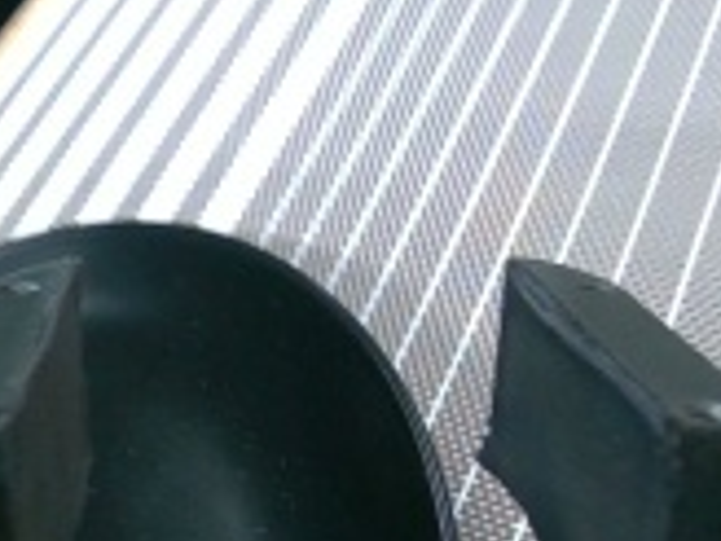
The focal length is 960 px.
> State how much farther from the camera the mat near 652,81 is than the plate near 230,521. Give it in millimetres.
43 mm
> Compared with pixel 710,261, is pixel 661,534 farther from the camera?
No
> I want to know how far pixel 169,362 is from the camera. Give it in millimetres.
221 mm
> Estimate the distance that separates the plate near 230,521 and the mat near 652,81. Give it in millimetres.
141 mm
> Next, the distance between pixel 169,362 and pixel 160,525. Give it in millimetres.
39 mm
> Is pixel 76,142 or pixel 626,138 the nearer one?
Pixel 626,138
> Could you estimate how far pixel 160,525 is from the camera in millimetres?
200 mm
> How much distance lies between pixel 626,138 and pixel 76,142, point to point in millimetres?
171 mm
